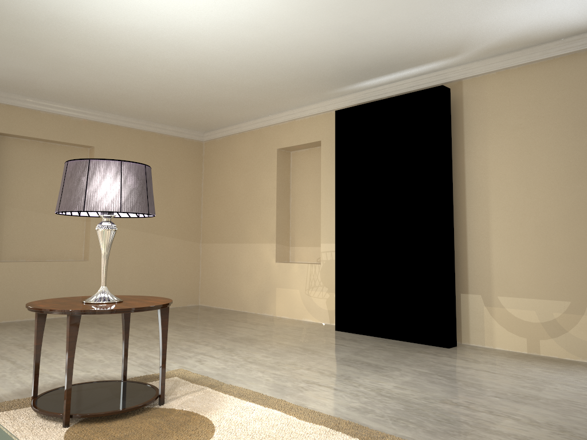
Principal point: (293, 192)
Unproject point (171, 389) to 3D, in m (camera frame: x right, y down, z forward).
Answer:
(-0.66, 1.06, 2.74)

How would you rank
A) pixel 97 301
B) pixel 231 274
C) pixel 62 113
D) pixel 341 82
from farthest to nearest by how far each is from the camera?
pixel 231 274
pixel 62 113
pixel 341 82
pixel 97 301

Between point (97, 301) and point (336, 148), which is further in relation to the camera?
point (336, 148)

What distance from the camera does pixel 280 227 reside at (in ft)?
19.6

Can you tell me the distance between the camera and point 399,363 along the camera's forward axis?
11.4ft

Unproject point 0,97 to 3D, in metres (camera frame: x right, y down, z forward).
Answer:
(-3.03, -0.99, 5.26)

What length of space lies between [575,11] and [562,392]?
2414mm

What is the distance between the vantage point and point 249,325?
5126 mm

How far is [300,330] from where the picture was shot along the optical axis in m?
4.80

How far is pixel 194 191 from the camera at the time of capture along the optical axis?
6.91 meters

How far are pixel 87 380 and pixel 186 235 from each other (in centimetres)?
387

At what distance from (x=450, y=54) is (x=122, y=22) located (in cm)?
255

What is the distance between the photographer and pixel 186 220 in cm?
680

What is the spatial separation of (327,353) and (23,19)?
3248mm

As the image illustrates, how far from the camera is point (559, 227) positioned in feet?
12.3

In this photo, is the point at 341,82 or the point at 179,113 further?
the point at 179,113

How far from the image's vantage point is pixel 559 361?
3565 millimetres

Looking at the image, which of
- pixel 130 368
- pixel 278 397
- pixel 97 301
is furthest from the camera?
pixel 130 368

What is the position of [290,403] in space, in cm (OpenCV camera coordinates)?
(-2, 104, 252)

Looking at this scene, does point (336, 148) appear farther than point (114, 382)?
Yes

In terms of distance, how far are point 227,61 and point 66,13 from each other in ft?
4.35

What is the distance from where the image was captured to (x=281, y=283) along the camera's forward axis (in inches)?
227

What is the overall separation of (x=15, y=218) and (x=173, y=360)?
304 centimetres
